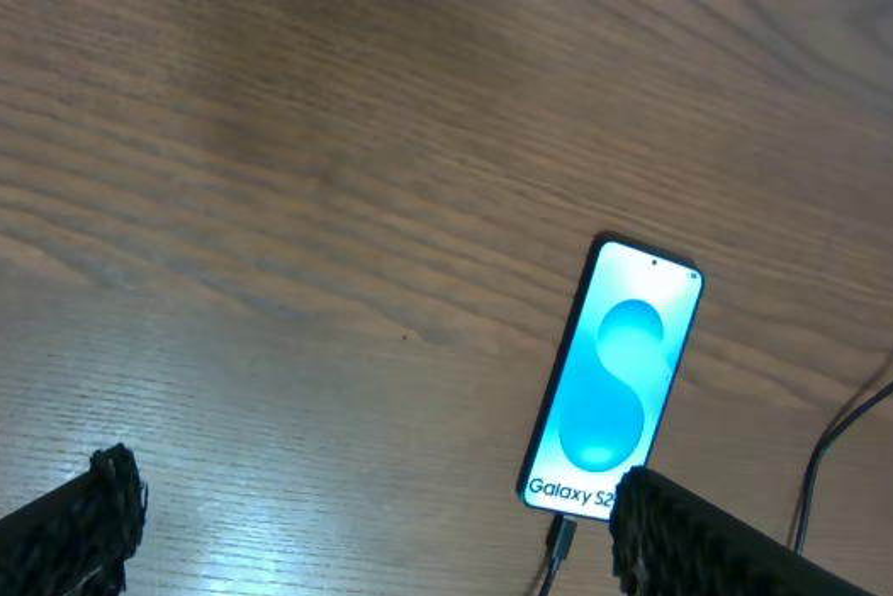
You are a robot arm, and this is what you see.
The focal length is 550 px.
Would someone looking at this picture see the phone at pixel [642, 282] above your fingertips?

Yes

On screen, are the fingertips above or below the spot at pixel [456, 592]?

Above

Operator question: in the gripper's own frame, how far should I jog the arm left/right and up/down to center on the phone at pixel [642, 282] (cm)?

Right by 15.0 cm; down by 5.2 cm

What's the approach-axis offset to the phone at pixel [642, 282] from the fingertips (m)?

0.214 m

